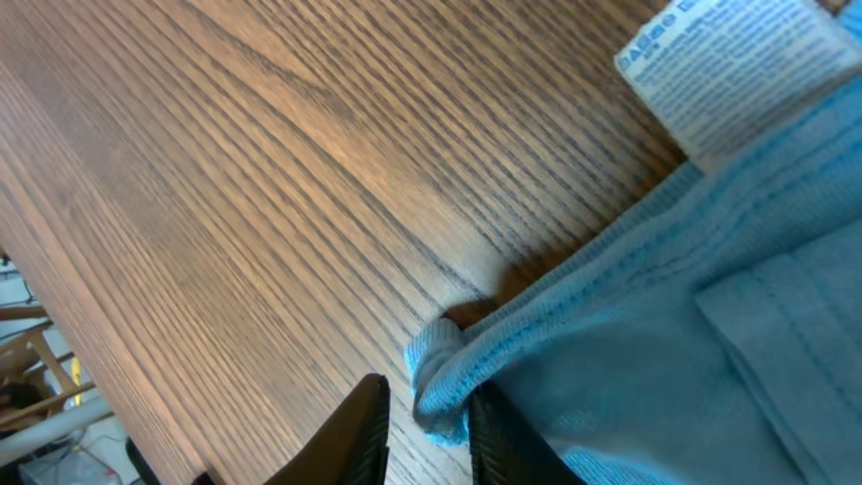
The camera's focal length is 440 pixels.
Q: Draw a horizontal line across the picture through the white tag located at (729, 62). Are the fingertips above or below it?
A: below
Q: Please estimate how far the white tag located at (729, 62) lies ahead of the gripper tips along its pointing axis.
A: 0.9 centimeters
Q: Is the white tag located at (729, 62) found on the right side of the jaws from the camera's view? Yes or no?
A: yes
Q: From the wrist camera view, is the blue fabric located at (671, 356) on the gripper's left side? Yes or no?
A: no
